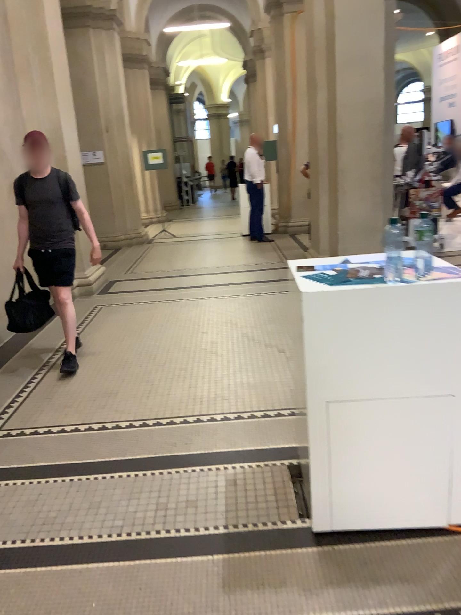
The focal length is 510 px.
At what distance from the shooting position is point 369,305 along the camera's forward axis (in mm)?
1726

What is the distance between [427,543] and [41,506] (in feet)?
5.41

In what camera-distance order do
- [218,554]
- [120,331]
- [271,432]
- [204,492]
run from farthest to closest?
[120,331], [271,432], [204,492], [218,554]

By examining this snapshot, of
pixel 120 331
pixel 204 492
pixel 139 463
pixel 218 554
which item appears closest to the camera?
pixel 218 554

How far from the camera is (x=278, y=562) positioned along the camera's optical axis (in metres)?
1.90

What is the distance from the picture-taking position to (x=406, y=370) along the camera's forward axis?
1.78m

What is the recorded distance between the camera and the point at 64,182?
3.83 m

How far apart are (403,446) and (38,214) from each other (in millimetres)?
3083

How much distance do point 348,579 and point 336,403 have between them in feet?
2.00

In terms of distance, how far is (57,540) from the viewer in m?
2.09

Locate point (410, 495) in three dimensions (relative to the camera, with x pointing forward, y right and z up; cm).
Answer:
(191, 68, -73)

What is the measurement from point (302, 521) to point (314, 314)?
92cm

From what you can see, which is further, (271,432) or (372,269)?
(271,432)

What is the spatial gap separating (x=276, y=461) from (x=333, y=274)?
1.09 m

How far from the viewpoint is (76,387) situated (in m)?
3.57

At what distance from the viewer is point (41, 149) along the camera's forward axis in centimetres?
378

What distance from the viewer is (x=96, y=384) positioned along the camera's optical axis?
358 cm

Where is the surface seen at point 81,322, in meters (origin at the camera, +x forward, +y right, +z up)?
(4.94, -1.43, -0.20)

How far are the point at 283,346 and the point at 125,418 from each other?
1480 millimetres

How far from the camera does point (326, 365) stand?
1.79 meters

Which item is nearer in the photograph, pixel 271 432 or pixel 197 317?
pixel 271 432

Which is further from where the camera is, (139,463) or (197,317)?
(197,317)

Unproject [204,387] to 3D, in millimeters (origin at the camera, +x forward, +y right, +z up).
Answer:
(3424, -170, -577)
